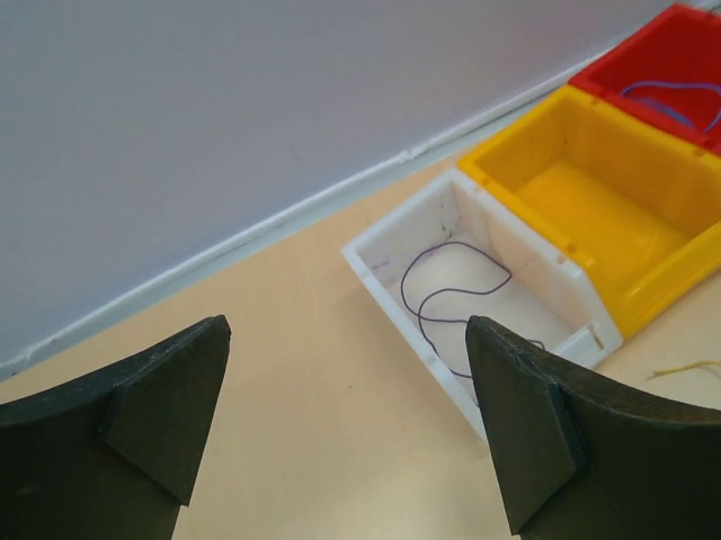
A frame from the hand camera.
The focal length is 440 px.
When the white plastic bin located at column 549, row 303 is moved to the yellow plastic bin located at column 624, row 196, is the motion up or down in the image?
up
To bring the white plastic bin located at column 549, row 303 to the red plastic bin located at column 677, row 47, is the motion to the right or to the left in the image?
right
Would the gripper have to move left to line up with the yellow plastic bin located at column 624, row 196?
no
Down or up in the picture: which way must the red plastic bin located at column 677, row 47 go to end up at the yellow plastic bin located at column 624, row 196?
down
